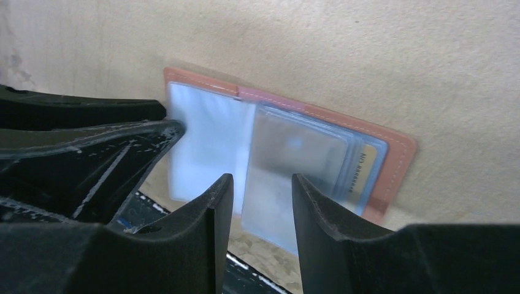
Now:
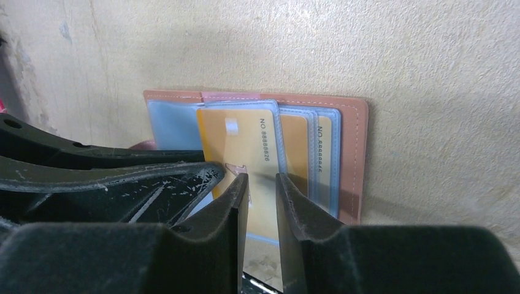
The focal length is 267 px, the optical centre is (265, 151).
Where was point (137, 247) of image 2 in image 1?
on the gripper
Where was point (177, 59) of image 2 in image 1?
[186, 38]
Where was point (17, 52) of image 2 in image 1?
out of view
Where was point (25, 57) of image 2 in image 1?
out of view
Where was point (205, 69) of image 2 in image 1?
[214, 55]
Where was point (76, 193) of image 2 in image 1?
moved
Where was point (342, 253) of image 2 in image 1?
on the gripper
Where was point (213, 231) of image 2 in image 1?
on the gripper
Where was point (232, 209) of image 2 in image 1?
on the gripper
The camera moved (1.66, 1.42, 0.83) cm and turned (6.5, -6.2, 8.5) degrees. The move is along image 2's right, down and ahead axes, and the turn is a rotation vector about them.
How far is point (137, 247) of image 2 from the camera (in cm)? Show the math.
Same point in image 1: it moves with the camera, so can't triangulate
Depth by eye ≈ 3.2 cm
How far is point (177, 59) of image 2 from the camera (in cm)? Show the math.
Same point in image 1: (186, 38)
Lens distortion: small
Corrected for the turn = (186, 38) rotated by (-6.5, 6.2, -8.5) degrees = (206, 85)
Parallax in x = 206 - 177 = 29 px
Pixels from centre = 206 - 265 = -59 px
Depth = (focal length * move right - pixels from centre * move ahead) / parallax = (267 * 1.66 - (-59) * 0.83) / 29 = (443.22 - (-48.97)) / 29 = 492.19 / 29 = 17.0 cm
